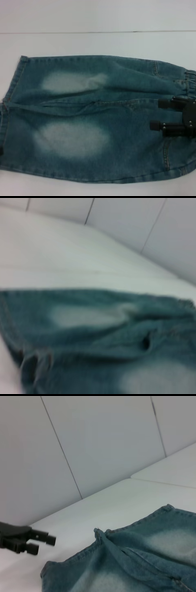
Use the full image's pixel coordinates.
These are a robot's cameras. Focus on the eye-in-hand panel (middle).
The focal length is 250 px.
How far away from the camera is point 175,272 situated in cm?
107.4

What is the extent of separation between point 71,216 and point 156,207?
0.415 metres

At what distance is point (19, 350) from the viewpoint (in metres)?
0.276

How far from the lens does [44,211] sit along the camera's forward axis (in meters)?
1.140

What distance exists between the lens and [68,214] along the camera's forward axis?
124.5 centimetres

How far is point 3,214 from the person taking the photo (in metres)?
0.864

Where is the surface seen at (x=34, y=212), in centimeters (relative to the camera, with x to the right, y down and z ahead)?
(-28.1, -37.1, 110.7)

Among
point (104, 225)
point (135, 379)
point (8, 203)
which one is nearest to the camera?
point (135, 379)

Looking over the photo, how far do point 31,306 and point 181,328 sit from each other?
0.294m

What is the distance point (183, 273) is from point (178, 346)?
664 mm

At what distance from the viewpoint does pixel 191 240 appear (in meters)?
1.029

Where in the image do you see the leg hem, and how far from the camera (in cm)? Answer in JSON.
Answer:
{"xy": [2, 316], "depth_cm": 32.9}

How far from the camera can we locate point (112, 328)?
39.6 centimetres

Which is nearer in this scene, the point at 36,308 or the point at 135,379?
the point at 135,379

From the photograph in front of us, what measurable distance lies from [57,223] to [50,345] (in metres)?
0.894

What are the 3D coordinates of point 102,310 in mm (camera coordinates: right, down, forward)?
(9, 26, 459)

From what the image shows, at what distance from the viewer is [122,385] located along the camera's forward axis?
0.988ft

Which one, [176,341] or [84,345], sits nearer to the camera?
[84,345]
